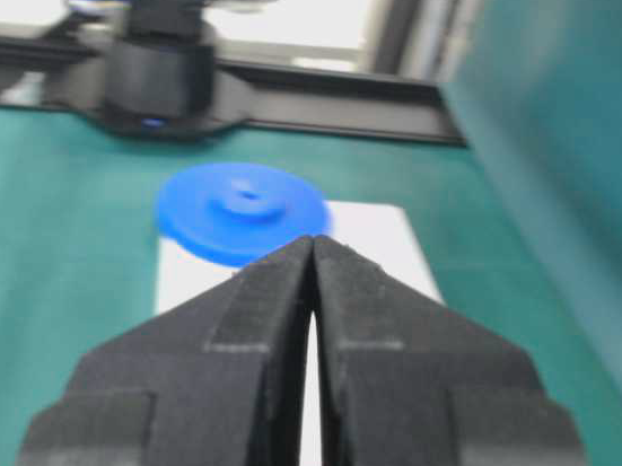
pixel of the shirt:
Not visible
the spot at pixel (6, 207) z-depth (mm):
612
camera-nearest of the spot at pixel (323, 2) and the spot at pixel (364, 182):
spot at pixel (364, 182)
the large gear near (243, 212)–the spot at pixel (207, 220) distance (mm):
31
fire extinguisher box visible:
No
